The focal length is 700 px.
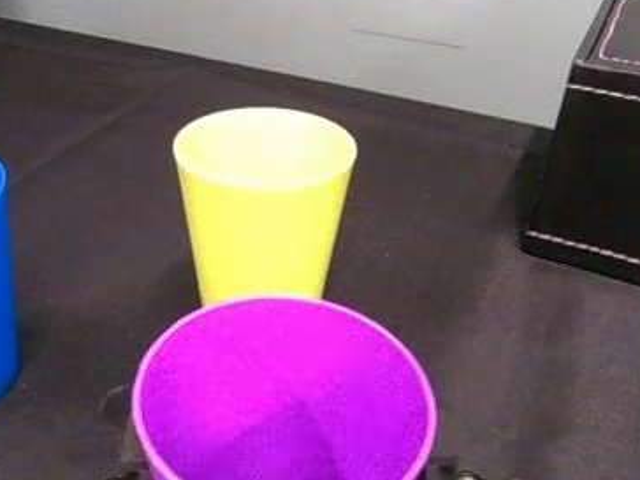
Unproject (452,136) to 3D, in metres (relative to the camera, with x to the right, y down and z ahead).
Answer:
(0.082, -0.065, 0.441)

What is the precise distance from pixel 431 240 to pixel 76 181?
0.193m

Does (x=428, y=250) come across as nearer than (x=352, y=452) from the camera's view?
No

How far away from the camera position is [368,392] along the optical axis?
0.174 metres

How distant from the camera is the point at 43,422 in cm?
23.6

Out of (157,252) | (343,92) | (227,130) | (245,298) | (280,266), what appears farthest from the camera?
(343,92)

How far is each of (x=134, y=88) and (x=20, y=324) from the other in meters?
0.247

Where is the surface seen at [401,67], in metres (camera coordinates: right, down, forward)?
(0.087, -0.186, 0.753)

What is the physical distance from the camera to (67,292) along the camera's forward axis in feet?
0.966

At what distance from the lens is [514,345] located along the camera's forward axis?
29.0 centimetres

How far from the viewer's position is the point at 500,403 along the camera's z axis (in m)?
0.263

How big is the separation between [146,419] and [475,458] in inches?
5.03

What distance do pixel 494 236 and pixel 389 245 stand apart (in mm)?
54

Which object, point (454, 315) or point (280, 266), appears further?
point (454, 315)

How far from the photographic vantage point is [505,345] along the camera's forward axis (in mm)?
289

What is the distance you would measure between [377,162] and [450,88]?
36.9 cm

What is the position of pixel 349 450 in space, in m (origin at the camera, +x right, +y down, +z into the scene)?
(0.007, 0.055, 0.185)

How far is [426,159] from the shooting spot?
415 millimetres

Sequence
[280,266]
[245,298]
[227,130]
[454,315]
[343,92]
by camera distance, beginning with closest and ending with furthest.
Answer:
[245,298]
[280,266]
[227,130]
[454,315]
[343,92]

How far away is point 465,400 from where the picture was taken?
26.3cm

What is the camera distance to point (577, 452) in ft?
0.813

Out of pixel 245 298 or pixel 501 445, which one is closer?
pixel 245 298

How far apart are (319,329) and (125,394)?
109 millimetres
